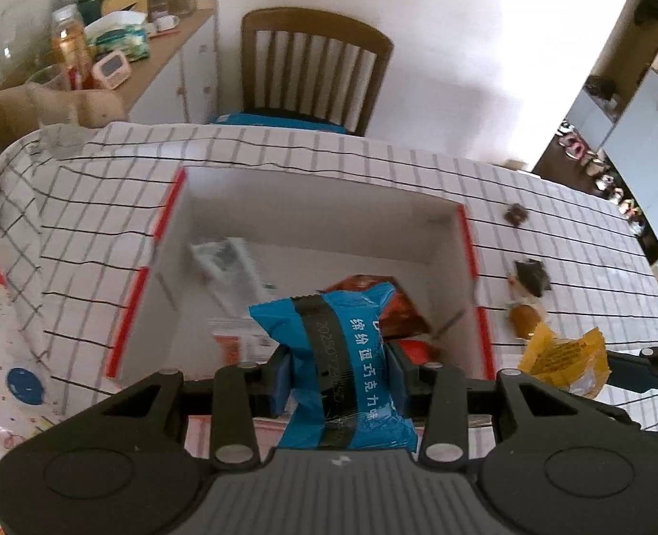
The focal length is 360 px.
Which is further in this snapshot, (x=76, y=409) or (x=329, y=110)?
(x=329, y=110)

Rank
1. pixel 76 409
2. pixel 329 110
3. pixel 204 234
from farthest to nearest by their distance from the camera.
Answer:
1. pixel 329 110
2. pixel 204 234
3. pixel 76 409

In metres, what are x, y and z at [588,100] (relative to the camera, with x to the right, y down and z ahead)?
(1.974, -1.270, 1.970)

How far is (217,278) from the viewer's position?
0.34 metres

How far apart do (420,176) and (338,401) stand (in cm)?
43.1

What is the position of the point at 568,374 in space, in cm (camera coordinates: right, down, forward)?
(11.4, 5.2, 13.8)

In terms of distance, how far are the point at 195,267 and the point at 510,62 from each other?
111.3 centimetres

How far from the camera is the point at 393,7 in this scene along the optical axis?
31.45 inches

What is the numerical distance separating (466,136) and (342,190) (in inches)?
41.60

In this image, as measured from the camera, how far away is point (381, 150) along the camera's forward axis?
505 millimetres

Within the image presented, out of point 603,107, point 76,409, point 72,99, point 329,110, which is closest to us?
point 76,409

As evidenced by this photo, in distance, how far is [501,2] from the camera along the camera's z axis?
73.3 cm

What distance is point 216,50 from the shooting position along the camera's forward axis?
88.9 centimetres

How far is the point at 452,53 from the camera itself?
90.5cm

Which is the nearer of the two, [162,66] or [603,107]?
[162,66]

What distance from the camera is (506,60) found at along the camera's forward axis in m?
0.90

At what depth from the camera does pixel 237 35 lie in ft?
2.85

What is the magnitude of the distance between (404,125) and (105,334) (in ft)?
3.67

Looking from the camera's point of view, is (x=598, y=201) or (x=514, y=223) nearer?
(x=514, y=223)

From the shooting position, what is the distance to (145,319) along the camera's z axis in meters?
0.24

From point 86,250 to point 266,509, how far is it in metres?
0.41

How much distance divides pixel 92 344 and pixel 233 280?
161 mm

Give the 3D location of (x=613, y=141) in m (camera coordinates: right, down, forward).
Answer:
(1.975, -0.871, 1.786)
